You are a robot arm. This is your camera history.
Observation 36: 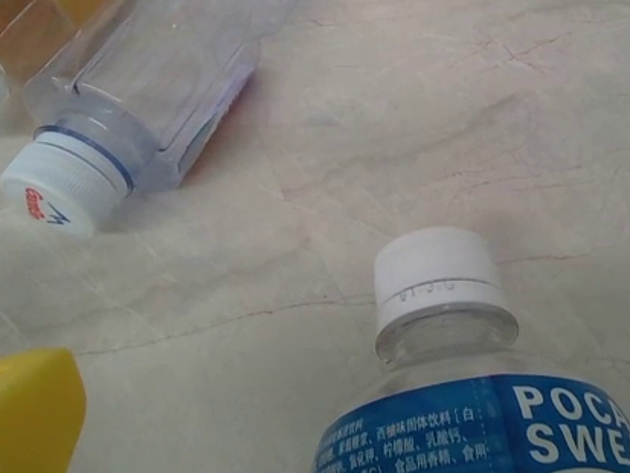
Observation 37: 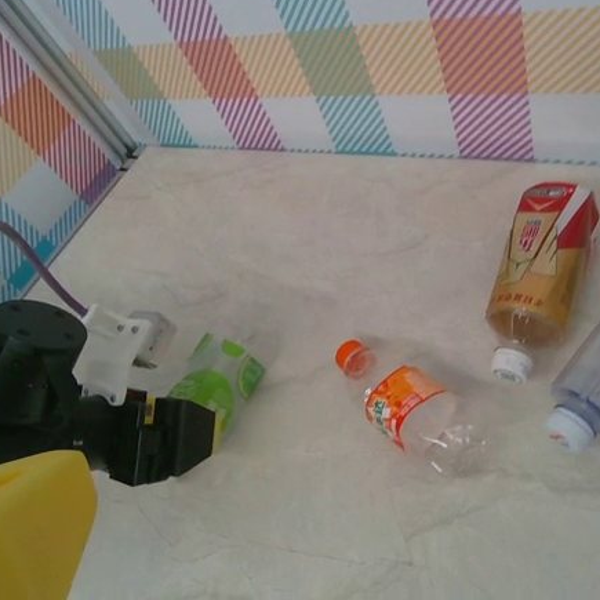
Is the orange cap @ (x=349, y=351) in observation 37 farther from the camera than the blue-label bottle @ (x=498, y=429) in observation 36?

yes

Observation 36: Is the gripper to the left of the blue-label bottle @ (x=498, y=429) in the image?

yes

